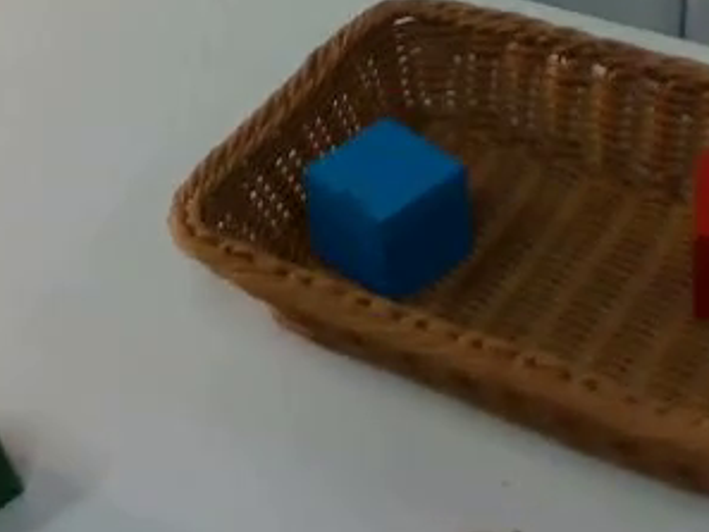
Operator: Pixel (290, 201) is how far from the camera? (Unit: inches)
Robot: 25.3 inches
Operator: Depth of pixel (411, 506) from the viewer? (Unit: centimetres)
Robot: 55.2 centimetres
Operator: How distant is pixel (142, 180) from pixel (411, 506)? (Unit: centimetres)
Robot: 24.2 centimetres
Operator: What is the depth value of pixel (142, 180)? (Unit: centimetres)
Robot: 71.2 centimetres
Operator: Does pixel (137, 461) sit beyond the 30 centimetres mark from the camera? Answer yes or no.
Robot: yes
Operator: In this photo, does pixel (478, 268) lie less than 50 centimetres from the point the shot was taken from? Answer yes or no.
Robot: no
